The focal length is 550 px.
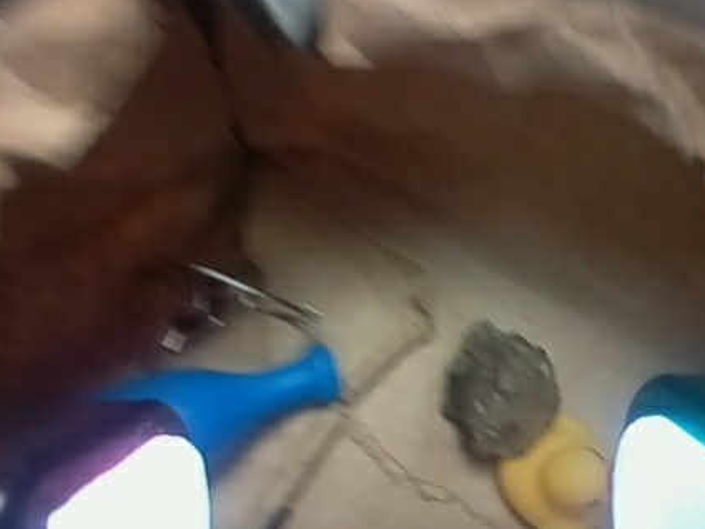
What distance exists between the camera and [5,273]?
6.25 inches

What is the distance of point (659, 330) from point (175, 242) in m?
0.16

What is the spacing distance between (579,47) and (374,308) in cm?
10.5

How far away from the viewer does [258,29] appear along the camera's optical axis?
9.8 cm

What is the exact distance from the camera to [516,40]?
0.334 feet

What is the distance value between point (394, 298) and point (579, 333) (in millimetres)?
61

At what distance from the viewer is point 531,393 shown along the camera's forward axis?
146mm

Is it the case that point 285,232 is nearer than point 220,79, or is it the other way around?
point 220,79

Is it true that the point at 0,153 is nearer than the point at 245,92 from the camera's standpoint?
Yes

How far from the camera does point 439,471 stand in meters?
0.16

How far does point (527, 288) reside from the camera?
0.588 feet

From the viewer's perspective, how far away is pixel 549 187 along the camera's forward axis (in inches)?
6.26

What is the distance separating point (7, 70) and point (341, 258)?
0.12 m

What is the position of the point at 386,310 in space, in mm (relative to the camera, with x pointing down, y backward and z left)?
(15, -181, -11)

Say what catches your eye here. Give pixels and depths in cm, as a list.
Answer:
- bottle [233,401]: 15.4 cm
- keys [245,295]: 18.3 cm
- bag [624,102]: 10.5 cm

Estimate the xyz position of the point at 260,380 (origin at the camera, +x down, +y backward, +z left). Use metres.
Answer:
(0.033, -0.158, 0.026)

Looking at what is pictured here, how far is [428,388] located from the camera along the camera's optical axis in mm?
172

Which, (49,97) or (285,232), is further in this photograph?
(285,232)
